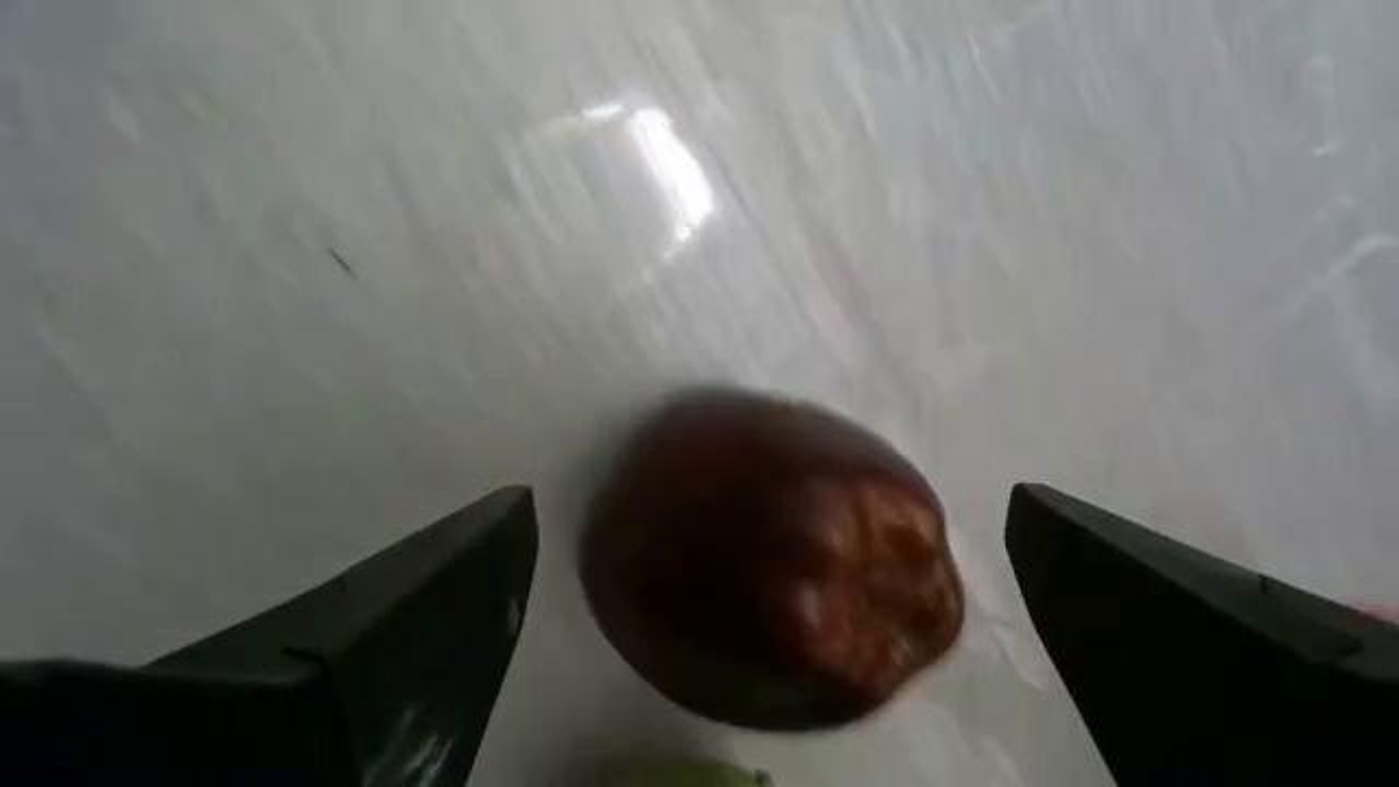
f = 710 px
the dark red fruit at (770, 556) measured width	8.8 cm
depth of the dark red fruit at (770, 556)	13.2 cm
